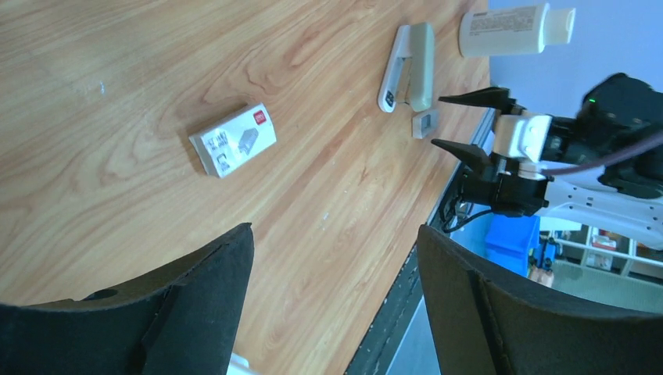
<question>What gripper opening do I need for the small white staple box in centimeters? Leave out the unit.</question>
<answer>3.1</answer>
<question>Tell me how long the small white staple box is, end to end. Report lengths in centimeters. Leave out the unit.</question>
<answer>5.6</answer>
